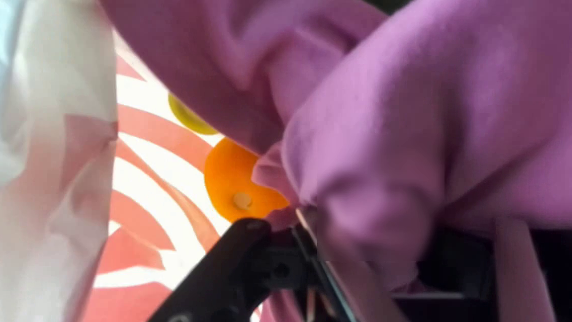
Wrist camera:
Q: camera distance: the spot at pixel (403, 47) less than the spot at pixel (540, 309)?
A: No.
Q: What's the as-the-crow-flies distance from the spot at pixel (403, 47) to the spot at pixel (510, 197) (cm)? Just the number.
A: 5.8
Q: How far off is the spot at pixel (510, 197) from whoever took this picture (cm)? Just the number.
A: 11.4
Q: Can you tell me which is farther away, the spot at pixel (271, 65) or the spot at pixel (460, 45)?
A: spot at pixel (271, 65)
Q: For this image, determine the depth of the spot at pixel (244, 294). (in cm) Just the number.
A: 10.1
Q: How far from the camera would you say the spot at pixel (479, 88) is (cm)? Just the number.
A: 10.5
Q: Using depth, how far is the spot at pixel (271, 65) from the spot at pixel (479, 88) (cm)? Just the number.
A: 8.2
